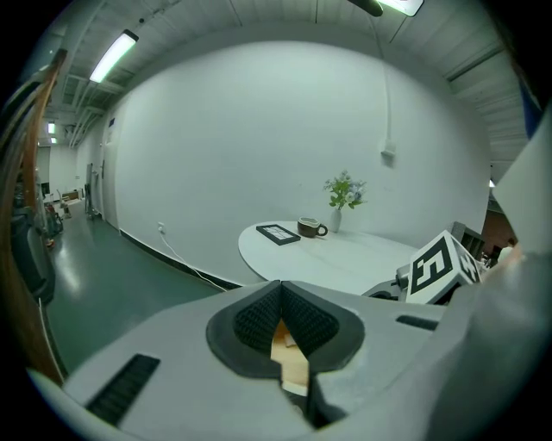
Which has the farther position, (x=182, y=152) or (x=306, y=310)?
(x=182, y=152)

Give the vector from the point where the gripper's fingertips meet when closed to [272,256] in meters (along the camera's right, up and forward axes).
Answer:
(-0.023, -0.054, 0.248)

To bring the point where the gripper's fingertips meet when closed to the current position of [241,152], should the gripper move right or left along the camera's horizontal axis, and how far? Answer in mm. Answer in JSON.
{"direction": "left", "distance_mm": 235}

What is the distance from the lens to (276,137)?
0.721m

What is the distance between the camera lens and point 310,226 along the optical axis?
1.727 feet

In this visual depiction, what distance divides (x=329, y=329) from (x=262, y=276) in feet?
0.768

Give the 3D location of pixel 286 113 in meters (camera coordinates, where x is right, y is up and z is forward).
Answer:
(0.059, 0.652, 0.677)

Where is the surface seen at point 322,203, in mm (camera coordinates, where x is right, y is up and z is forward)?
(276, 89, 773)

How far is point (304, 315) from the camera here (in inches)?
2.96

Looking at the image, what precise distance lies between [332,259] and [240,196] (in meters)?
0.676

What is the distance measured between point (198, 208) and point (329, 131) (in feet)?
3.432

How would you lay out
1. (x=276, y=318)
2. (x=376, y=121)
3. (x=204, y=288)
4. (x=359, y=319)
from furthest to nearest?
(x=204, y=288)
(x=376, y=121)
(x=276, y=318)
(x=359, y=319)

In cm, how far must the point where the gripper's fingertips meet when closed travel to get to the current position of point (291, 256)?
27.5

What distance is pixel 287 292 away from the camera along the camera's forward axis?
0.308ft

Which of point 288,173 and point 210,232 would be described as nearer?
point 288,173

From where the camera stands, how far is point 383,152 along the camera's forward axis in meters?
0.638

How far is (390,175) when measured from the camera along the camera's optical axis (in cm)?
66.7

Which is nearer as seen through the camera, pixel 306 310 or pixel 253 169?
pixel 306 310

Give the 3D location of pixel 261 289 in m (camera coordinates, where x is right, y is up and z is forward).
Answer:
(-0.012, -0.053, 0.089)

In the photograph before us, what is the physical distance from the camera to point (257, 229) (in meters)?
0.523

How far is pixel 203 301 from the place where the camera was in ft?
0.223

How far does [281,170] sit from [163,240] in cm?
131.3

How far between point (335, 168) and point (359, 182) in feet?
0.622

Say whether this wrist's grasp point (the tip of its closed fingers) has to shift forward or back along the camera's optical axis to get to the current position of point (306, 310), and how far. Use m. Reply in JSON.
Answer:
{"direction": "back", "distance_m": 0.037}

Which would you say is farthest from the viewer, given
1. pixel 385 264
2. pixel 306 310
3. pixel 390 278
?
pixel 385 264

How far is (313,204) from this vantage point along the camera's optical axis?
782 millimetres

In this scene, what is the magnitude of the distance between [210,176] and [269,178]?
43.3cm
